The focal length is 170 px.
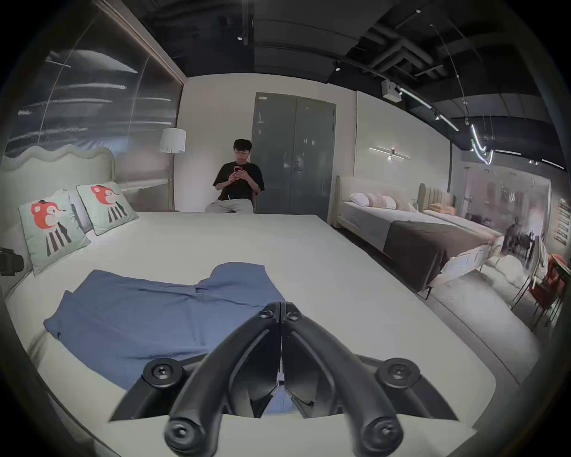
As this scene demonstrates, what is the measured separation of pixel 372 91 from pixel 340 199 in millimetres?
2555

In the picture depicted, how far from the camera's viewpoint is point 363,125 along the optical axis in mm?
2666

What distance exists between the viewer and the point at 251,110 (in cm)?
236.6

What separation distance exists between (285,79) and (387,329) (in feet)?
11.500

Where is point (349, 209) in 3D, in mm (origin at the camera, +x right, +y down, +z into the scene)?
(1024, -319, 2570)

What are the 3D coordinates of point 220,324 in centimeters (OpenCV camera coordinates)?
(-13.2, 19.3, 29.5)

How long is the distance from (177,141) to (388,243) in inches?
110.93

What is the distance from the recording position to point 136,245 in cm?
57.5

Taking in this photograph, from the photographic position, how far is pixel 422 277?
1078 millimetres

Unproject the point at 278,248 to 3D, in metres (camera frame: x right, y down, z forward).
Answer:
(-0.028, 0.081, 0.707)

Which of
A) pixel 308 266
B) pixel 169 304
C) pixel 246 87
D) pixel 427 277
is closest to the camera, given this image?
pixel 169 304

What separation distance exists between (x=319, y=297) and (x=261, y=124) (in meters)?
2.876

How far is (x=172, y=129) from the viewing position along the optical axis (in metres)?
1.592

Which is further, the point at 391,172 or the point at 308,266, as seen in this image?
the point at 391,172

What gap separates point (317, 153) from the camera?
9.065ft

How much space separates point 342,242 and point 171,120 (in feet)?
10.279

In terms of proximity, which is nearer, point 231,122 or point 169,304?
point 169,304

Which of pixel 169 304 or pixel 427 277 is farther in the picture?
pixel 427 277

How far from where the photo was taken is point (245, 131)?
2470 millimetres

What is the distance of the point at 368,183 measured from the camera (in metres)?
2.836

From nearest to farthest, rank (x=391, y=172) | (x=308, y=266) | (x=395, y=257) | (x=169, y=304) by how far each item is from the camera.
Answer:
(x=169, y=304)
(x=308, y=266)
(x=395, y=257)
(x=391, y=172)

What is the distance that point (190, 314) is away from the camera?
0.997ft

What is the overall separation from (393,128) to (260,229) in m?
3.721
